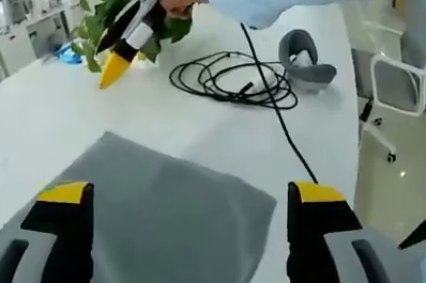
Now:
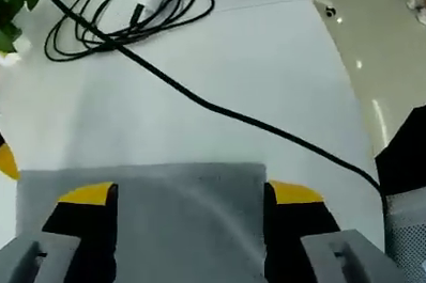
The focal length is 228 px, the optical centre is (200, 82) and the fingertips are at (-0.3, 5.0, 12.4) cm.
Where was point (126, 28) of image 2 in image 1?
[236, 92]
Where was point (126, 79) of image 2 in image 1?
[223, 122]
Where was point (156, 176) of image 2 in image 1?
[211, 177]
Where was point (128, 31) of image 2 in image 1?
[236, 95]
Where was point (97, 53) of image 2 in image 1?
[210, 98]
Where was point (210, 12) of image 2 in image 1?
[292, 108]
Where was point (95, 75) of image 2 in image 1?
[202, 111]
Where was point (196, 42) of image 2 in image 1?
[276, 121]
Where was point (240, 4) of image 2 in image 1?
[312, 111]
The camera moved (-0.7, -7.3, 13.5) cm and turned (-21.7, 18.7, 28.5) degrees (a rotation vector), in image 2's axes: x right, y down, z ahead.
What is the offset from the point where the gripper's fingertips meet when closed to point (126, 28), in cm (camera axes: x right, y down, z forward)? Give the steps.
In image 1: (236, 92)
Lens distortion: too large to triangulate
Estimated depth ≈ 30.9 cm
Right of the camera ≈ -10.6 cm
Down from the camera ≈ -7.8 cm
Offset = (right, down, depth) - fingertips = (-10.6, -7.8, 30.9) - (-0.3, 5.0, 12.4) = (-10.3, -12.8, 18.5) cm
Between the fingers? no
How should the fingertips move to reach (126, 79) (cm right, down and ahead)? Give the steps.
In image 1: (223, 122)
Lens distortion: small
Without the rotation = (223, 122) rotated by (21.7, -18.7, -28.5) degrees = (145, 40)
Disparity in y = 40 - 79 = -39 px
Pixels from centre = 40 - 82 = -42 px
Depth = (focal length · move down - pixels from centre · move ahead) / disparity = (228 · (-7.3) - (-42) · 13.5) / (-39) = (-1664.4 - (-567)) / (-39) = -1097.4 / (-39) = 28.1 cm
Right of the camera ≈ -9.4 cm
Down from the camera ≈ -0.4 cm
Offset = (right, down, depth) - fingertips = (-9.4, -0.4, 28.1) - (-0.3, 5.0, 12.4) = (-9.1, -5.4, 15.7) cm
Between the fingers? no
